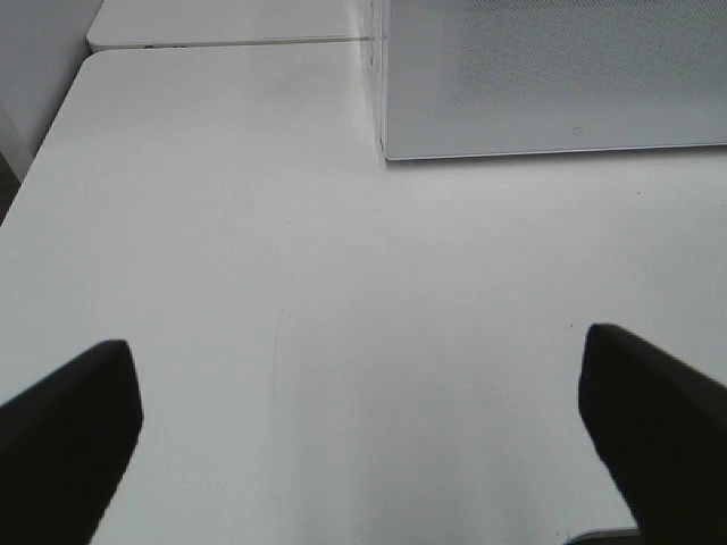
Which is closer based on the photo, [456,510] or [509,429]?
[456,510]

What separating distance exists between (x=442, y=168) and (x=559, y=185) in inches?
4.31

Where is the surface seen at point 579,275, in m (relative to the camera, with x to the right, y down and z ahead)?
(0.176, 0.022, 0.454)

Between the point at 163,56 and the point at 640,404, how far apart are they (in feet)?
2.385

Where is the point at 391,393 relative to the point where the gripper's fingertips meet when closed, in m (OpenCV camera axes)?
(0.021, 0.069, 0.268)

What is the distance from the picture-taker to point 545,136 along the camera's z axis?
0.529 metres

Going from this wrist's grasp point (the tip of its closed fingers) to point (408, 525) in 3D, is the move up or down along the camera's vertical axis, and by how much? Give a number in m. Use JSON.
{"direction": "down", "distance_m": 0.131}

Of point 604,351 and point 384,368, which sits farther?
point 384,368

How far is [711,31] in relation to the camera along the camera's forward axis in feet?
1.507

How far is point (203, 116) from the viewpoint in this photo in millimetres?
618

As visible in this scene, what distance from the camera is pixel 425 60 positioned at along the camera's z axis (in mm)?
459

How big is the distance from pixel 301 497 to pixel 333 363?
0.306 ft

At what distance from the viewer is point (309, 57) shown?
69.7cm

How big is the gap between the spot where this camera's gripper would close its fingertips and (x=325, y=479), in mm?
257

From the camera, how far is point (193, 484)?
35.1 cm

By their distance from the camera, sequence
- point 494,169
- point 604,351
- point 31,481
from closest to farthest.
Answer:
point 31,481 → point 604,351 → point 494,169

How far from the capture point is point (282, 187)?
1.757 feet

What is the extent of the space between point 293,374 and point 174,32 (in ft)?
1.790

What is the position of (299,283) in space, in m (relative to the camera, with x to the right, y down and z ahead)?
(-0.051, 0.029, 0.456)

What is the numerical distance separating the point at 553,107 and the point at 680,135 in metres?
0.136

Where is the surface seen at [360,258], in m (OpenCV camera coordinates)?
(-0.001, 0.009, 0.473)

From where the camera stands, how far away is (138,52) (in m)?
0.714

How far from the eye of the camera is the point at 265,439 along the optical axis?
0.369m

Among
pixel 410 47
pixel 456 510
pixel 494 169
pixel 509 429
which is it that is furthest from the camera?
pixel 494 169

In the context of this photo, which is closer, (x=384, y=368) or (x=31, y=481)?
(x=31, y=481)

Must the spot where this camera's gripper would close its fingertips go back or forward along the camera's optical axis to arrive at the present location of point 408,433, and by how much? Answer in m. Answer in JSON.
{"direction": "forward", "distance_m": 0.249}

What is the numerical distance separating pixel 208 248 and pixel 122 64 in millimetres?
351
